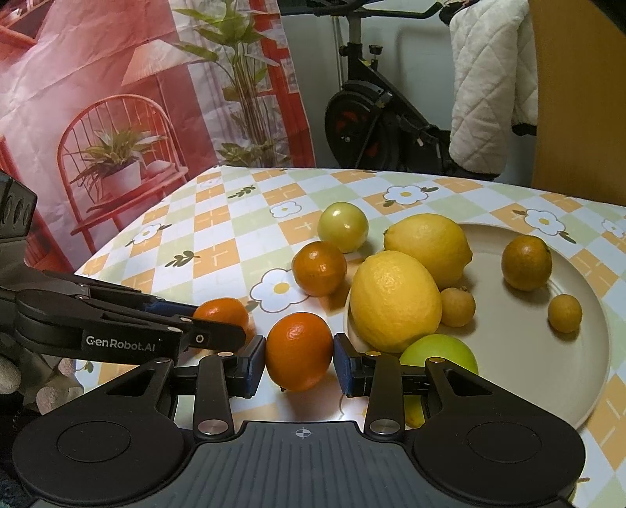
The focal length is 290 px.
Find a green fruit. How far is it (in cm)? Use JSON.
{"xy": [342, 226], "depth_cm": 24.7}
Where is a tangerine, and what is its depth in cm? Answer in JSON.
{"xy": [298, 344], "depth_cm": 12.7}
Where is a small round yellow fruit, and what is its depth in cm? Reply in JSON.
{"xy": [457, 302], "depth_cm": 16.4}
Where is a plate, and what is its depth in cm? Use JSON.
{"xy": [527, 346], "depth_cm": 14.5}
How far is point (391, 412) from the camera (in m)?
0.062
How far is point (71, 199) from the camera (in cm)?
69.6
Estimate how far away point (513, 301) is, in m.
0.174
